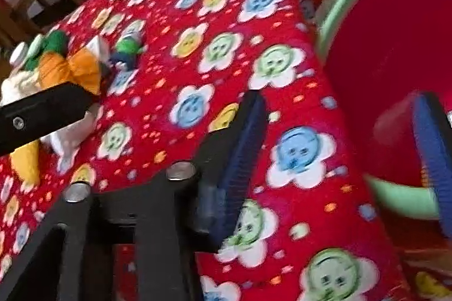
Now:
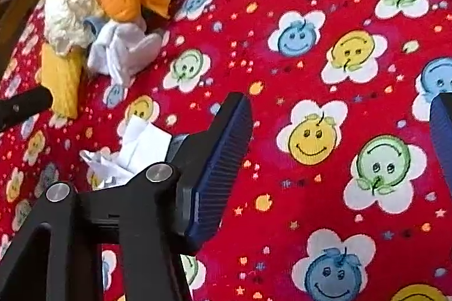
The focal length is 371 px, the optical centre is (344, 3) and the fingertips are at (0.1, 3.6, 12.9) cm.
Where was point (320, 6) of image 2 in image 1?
[210, 80]
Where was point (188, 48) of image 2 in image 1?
[115, 121]
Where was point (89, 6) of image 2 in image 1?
[37, 87]
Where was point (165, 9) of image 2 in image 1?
[96, 87]
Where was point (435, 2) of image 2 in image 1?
[301, 71]
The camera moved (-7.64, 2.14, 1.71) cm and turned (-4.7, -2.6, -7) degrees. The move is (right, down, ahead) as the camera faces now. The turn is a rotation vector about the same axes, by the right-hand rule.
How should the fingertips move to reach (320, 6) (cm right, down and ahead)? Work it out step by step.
Match in image 1: (210, 80)
Lens distortion: too large to triangulate
Depth by eye: about 24.8 cm
Right of the camera = (x - centre x) * depth / focal length = (320 - 344) * 24.8 / 371 = -1.6 cm
Down from the camera = (y - centre y) * depth / focal length = (6 - 3) * 24.8 / 371 = 0.2 cm
From the fingertips = (right, down, depth) - fingertips = (-1.6, 0.2, 24.8) - (0.1, 3.6, 12.9) = (-1.7, -3.4, 11.9) cm
Between the fingers? no
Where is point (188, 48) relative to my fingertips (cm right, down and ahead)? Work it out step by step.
Match in image 1: (115, 121)
Lens distortion: too large to triangulate
Depth by eye: about 26.2 cm
Right of the camera: about -11.9 cm
Down from the camera: about 3.4 cm
From the fingertips = (right, down, depth) - fingertips = (-11.9, 3.4, 26.2) - (0.1, 3.6, 12.9) = (-12.0, -0.2, 13.3) cm
Between the fingers? no
